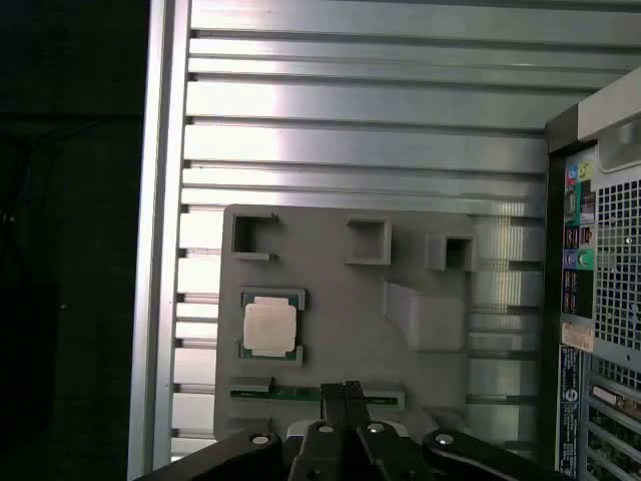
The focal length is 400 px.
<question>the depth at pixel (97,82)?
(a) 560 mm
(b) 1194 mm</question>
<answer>(b) 1194 mm</answer>
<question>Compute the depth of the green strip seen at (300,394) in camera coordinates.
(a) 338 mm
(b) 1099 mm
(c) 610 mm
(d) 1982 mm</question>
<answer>(a) 338 mm</answer>
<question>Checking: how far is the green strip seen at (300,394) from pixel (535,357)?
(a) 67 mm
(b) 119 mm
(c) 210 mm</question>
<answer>(c) 210 mm</answer>
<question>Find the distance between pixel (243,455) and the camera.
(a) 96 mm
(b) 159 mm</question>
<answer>(a) 96 mm</answer>
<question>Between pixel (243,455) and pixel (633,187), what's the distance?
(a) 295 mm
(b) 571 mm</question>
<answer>(a) 295 mm</answer>
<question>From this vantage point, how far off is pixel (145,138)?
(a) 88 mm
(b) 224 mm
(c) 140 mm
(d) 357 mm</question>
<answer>(d) 357 mm</answer>
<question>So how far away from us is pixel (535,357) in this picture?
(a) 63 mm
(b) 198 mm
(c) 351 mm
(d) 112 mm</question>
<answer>(c) 351 mm</answer>
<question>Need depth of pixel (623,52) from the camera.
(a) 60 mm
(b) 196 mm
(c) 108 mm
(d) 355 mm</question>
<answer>(d) 355 mm</answer>
